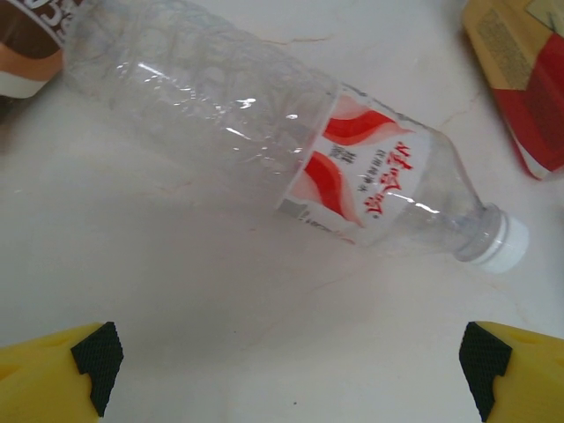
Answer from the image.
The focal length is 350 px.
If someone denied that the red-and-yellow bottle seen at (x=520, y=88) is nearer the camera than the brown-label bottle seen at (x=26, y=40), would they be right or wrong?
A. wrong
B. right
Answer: B
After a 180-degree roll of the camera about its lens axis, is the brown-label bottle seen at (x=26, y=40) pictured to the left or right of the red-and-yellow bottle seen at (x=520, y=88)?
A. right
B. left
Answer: A
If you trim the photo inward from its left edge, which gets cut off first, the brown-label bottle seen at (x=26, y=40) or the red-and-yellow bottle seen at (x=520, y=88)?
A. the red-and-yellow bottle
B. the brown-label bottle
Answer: B
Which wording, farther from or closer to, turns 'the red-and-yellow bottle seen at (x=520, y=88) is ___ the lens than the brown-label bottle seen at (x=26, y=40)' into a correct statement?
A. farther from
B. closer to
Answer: A
